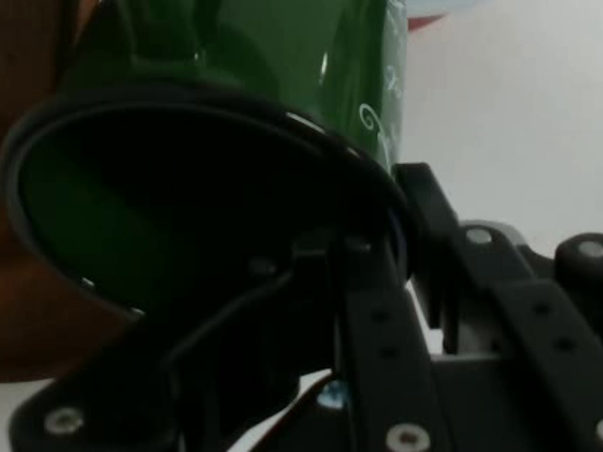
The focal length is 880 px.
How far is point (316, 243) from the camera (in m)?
0.154
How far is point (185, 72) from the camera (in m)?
0.150
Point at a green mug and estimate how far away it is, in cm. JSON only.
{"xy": [199, 152], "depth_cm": 22.4}
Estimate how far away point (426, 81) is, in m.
0.358
